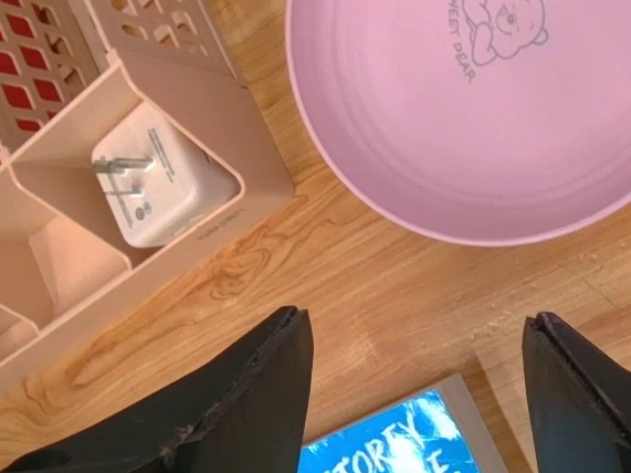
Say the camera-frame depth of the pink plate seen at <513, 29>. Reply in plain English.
Somewhere near 295 millimetres.

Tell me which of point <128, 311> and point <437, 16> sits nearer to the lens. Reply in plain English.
Point <437, 16>.

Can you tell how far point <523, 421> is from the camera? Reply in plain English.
I'd estimate 312 millimetres.

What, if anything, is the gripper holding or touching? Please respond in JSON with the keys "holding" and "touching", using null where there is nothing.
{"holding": null, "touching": null}

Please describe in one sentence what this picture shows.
The picture shows a wood-grain surface with a pink plate bearing a bear design, a beige compartmented organiser containing a white plug-like item with metal prongs, and a partly visible blue item with white lettering, with dark gripper fingers in the foreground.

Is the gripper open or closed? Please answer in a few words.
The gripper is open.

